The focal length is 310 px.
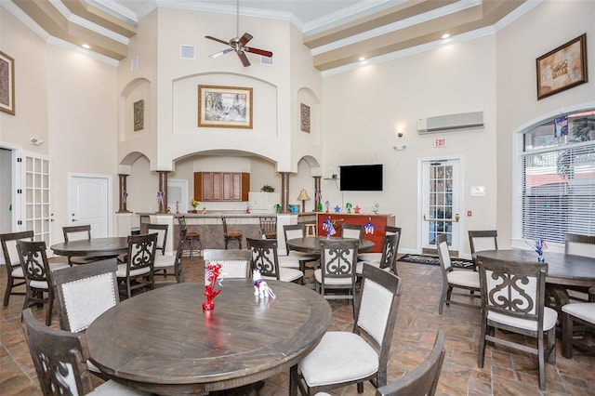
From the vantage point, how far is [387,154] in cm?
770

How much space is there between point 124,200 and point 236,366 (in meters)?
8.08

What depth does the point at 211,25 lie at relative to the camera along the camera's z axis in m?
7.08

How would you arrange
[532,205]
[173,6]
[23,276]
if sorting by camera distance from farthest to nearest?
[173,6], [532,205], [23,276]

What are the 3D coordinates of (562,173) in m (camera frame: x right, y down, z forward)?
(4.19, -0.39, 4.83)

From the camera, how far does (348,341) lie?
1.94m

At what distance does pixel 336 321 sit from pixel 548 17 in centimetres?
582

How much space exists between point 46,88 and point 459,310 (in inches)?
343

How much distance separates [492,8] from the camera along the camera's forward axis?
5734 mm

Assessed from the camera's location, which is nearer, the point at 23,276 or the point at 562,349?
the point at 562,349

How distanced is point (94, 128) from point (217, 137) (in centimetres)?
308

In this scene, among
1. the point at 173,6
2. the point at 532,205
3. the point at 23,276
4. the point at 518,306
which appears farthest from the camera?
the point at 173,6

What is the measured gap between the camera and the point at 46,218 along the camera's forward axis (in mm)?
6500

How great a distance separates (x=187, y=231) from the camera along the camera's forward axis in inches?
281

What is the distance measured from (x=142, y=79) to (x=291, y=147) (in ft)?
13.1

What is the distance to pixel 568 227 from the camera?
15.6 ft

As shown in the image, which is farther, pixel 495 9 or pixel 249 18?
pixel 249 18

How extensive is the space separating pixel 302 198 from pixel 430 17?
201 inches

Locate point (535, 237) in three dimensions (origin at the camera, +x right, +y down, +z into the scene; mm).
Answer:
(4131, 684, 5301)

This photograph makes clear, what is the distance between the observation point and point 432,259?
6641 millimetres

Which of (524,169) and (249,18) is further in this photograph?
(249,18)

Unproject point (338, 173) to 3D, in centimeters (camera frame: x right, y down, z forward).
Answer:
(114, -68, 841)

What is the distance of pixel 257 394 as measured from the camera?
213 centimetres
